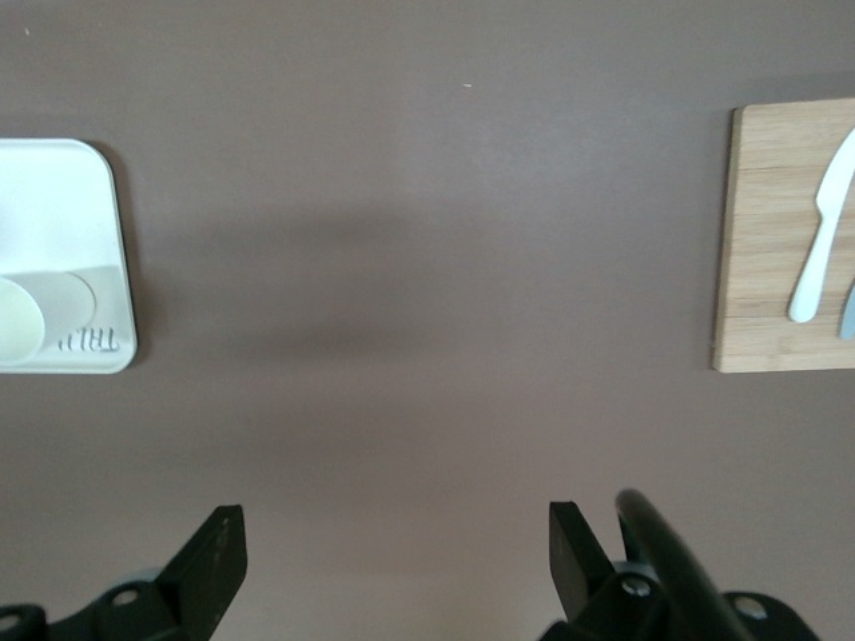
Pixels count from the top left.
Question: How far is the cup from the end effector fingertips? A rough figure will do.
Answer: about 17 inches

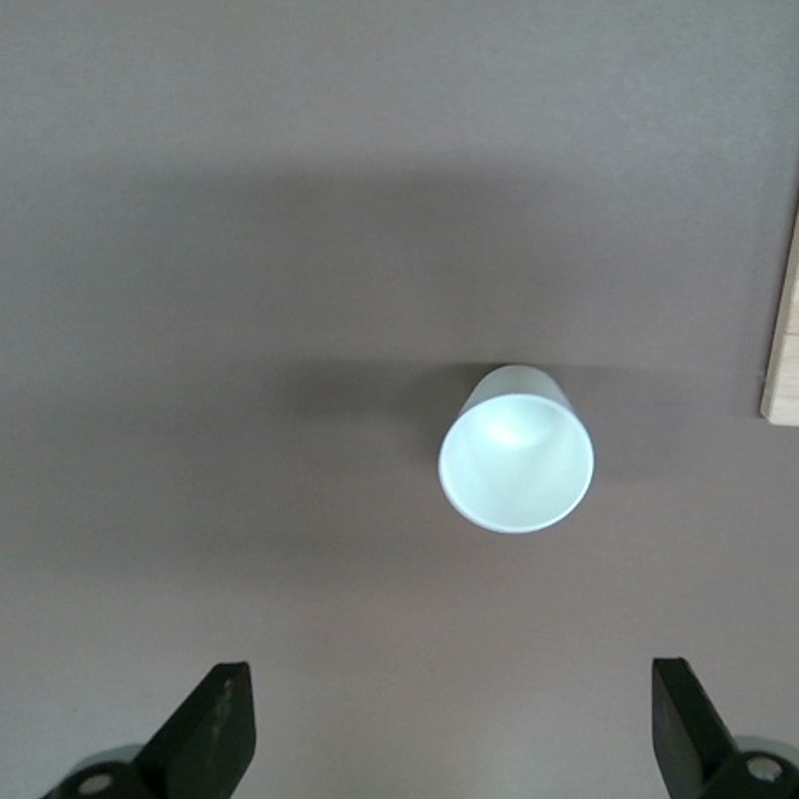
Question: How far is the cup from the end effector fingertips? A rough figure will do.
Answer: about 10 inches

